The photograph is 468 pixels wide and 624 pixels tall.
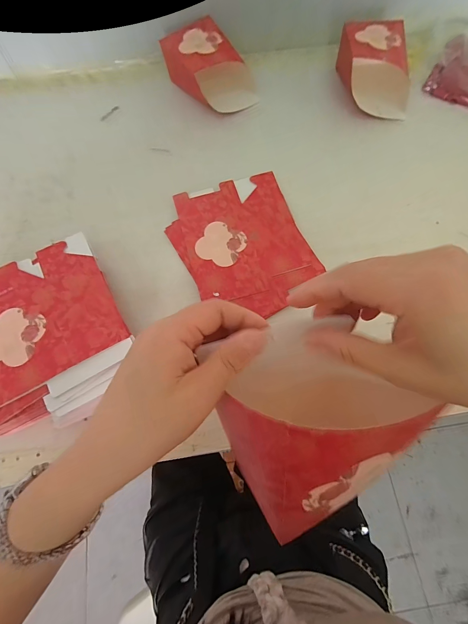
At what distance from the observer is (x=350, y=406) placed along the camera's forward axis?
0.162m

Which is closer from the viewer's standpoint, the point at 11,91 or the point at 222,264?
the point at 222,264

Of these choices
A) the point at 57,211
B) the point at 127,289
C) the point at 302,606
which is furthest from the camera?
the point at 57,211

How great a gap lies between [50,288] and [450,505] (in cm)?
122.8

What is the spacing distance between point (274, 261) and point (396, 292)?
291 mm

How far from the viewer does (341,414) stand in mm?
162

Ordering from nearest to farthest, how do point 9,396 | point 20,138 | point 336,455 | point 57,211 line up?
point 336,455
point 9,396
point 57,211
point 20,138

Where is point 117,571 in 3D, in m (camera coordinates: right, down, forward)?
(-0.352, 0.784, 0.907)

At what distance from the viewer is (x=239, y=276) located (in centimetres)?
41.5

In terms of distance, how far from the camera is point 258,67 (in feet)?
1.903

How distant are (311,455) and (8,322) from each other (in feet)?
1.178

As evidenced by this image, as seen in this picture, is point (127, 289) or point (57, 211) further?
point (57, 211)

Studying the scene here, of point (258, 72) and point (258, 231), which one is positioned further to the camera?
point (258, 72)

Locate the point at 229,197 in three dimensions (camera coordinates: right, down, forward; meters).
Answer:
(-0.006, -0.174, 0.458)

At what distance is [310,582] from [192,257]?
1.319 feet

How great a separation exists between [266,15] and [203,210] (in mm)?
430

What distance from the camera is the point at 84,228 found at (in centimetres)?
44.4

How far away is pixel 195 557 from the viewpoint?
416 millimetres

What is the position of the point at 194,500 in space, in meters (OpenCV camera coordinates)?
(-0.070, 0.333, 0.530)

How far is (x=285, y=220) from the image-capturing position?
0.443 metres

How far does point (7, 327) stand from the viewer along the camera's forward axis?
34.5 centimetres

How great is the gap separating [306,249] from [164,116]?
0.360m

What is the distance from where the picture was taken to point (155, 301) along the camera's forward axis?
411 millimetres
